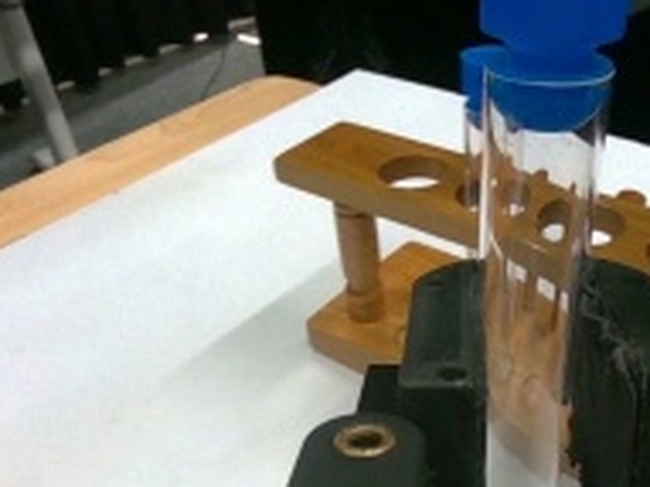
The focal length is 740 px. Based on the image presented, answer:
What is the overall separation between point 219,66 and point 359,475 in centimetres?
237.5

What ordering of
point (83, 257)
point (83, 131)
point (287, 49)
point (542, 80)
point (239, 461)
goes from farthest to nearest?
point (83, 131) → point (287, 49) → point (83, 257) → point (239, 461) → point (542, 80)

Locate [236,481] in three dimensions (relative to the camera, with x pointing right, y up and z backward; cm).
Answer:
(-2.9, -8.0, -25.1)

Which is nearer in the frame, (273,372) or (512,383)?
(512,383)

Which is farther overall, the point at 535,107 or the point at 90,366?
the point at 90,366

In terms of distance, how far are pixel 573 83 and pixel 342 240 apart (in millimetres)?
206

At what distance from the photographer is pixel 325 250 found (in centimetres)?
35.9

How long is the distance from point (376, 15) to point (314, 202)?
1106 millimetres

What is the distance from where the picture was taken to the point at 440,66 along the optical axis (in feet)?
4.46

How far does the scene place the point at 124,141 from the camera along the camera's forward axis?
1.764 feet

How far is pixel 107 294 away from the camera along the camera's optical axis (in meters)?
0.35

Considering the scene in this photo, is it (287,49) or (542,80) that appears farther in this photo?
(287,49)

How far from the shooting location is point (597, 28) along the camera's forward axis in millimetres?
63

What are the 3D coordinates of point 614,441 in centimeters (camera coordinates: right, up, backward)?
(3.1, -2.1, -7.5)

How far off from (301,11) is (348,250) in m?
1.27

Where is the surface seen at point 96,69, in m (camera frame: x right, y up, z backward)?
(-0.638, 0.494, -2.327)

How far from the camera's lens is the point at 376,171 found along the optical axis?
237 millimetres

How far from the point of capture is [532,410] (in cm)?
8.6

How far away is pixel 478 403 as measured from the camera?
3.03 inches

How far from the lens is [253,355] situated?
303 mm

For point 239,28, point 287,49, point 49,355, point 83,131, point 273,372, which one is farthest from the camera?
point 239,28

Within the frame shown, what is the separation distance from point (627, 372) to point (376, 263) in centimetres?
20.2

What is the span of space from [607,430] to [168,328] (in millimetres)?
267
